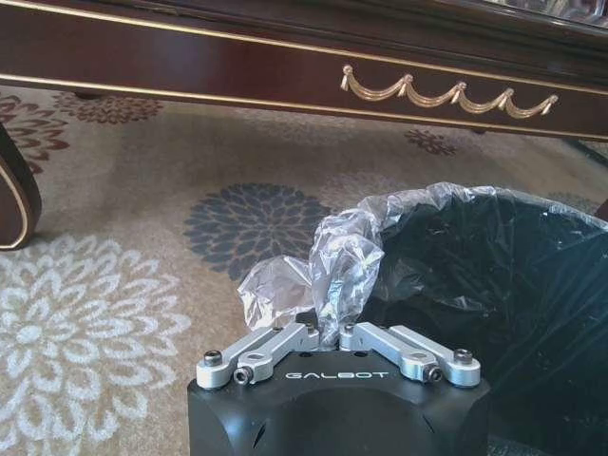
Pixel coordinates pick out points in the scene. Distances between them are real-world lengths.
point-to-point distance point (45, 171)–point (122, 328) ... 0.482 meters
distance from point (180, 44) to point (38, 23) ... 0.163 meters
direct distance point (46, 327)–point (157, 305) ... 0.161 meters
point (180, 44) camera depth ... 0.500 meters
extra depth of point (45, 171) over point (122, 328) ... 0.246 meters
